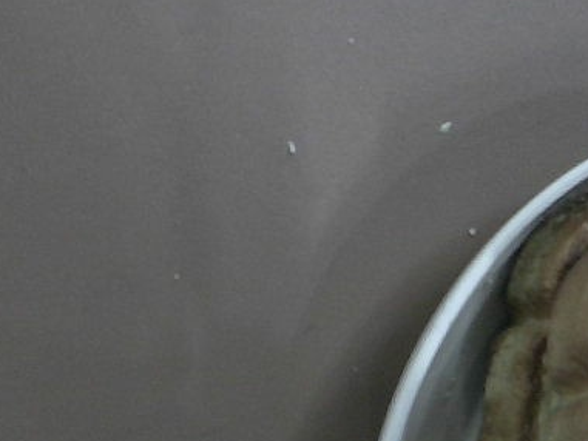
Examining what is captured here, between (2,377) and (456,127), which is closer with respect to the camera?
(2,377)

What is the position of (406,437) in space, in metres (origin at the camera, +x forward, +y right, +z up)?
(0.159, 0.025, -0.048)

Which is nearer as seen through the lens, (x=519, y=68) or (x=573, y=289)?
(x=573, y=289)

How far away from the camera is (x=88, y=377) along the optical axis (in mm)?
156

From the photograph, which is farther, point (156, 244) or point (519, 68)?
point (519, 68)

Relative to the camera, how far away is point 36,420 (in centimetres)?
15.4

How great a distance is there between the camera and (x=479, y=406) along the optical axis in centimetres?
17.5

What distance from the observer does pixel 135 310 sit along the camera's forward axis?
0.518 ft

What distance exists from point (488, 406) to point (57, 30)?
4.95 inches

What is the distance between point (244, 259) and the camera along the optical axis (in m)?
0.164

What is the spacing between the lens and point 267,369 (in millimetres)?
166

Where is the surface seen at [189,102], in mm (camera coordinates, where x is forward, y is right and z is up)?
(159, -23, 26)

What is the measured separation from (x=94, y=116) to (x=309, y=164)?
4.8 centimetres

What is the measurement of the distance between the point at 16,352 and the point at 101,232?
0.030 m

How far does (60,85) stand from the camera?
5.98 inches

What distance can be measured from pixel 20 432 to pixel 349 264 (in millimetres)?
79

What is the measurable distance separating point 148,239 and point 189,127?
0.086 feet

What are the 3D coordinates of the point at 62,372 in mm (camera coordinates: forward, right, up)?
(155, -48, -32)

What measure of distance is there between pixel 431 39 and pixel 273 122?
0.045 m

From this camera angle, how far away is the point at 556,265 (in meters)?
0.154

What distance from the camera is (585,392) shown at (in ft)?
0.442
